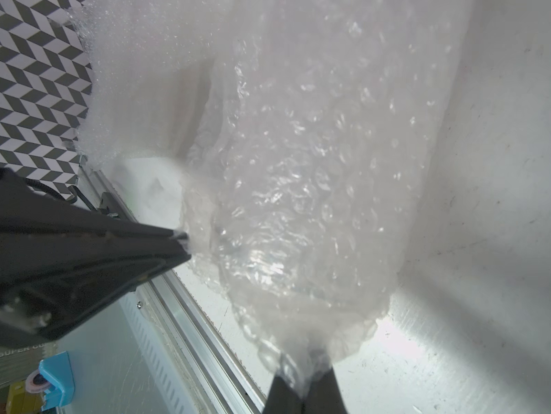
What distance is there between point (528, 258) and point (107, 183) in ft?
1.658

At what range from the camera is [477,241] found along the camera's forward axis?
0.360 ft

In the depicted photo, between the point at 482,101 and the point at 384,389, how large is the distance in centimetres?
15.4

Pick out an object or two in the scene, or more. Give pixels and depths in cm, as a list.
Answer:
- metal rail [172, 323]: 27.5 cm

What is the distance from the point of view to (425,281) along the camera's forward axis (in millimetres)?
122

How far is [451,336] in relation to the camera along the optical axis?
4.51 inches

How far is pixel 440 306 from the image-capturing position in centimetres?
11.8

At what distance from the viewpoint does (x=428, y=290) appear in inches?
4.77

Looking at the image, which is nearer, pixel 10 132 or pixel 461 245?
pixel 461 245

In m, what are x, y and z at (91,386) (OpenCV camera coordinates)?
(-0.310, 0.281, 0.390)

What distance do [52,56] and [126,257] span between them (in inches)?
22.94

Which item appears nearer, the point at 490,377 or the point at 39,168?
the point at 490,377

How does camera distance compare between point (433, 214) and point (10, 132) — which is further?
point (10, 132)

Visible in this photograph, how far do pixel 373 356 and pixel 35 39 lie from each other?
0.698 m

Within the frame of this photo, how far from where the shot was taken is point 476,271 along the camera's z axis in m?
0.110

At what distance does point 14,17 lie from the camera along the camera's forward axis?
0.428 meters

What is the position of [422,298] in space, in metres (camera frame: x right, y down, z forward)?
(0.081, 0.047, 0.123)

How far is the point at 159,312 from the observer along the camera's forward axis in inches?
11.50
